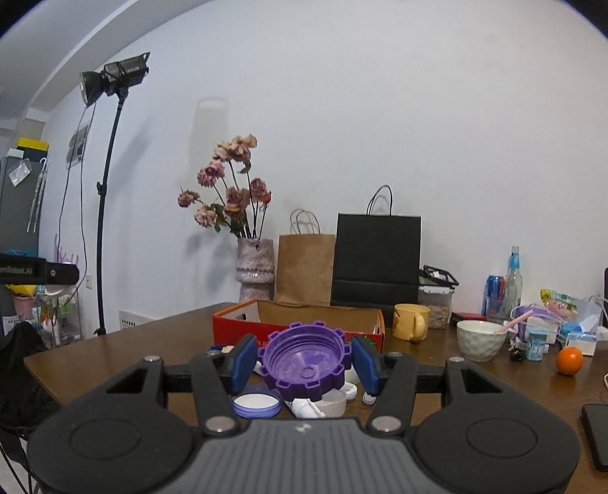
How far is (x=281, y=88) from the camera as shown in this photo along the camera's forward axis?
972mm

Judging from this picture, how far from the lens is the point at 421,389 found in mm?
90

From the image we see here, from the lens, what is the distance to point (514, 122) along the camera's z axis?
2.313 ft

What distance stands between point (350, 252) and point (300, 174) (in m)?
0.36

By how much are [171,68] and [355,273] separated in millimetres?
1512

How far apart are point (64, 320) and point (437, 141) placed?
2.39 meters

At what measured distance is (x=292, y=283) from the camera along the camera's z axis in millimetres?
933

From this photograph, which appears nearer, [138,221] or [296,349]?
[296,349]

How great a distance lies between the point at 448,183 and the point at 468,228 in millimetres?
161

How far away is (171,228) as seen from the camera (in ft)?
3.84

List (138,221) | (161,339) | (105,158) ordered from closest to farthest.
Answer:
1. (161,339)
2. (138,221)
3. (105,158)

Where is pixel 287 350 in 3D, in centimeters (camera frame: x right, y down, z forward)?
(-1.0, 4.1, 15.1)

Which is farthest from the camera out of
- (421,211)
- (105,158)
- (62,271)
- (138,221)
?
(105,158)

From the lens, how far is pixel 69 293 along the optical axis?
138.8 centimetres

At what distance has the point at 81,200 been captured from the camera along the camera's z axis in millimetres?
1448

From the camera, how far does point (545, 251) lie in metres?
0.71

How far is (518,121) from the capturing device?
69.8 cm

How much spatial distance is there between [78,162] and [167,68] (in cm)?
100.9

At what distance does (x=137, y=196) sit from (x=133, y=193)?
0.04 m

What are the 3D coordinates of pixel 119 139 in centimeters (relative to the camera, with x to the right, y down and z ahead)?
(-112.8, -81.8, 129.8)

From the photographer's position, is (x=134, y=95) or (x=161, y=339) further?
(x=134, y=95)

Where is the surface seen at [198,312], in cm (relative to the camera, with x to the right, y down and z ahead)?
(-33.0, 11.8, 83.3)

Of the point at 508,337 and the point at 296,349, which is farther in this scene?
the point at 508,337
